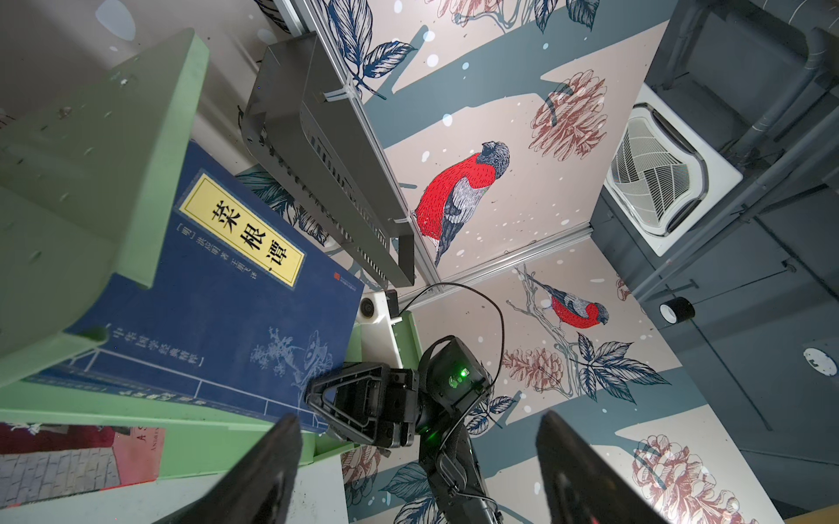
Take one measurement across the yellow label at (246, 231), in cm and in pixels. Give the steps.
Actual size ≈ 2.8 cm
Edges: (234, 248), (257, 217)
Size in the image = √((257 − 234)² + (248 − 217)²) = 39 px
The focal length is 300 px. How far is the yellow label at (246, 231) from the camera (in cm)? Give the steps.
Depth = focal length × actual size / size in the image = 300 × 2.8 / 39 = 21.5 cm
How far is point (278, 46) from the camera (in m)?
0.305
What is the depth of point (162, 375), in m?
0.163
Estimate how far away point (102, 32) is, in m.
0.293
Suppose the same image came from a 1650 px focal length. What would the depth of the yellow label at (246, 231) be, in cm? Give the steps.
Depth = focal length × actual size / size in the image = 1650 × 2.8 / 39 = 118.5 cm
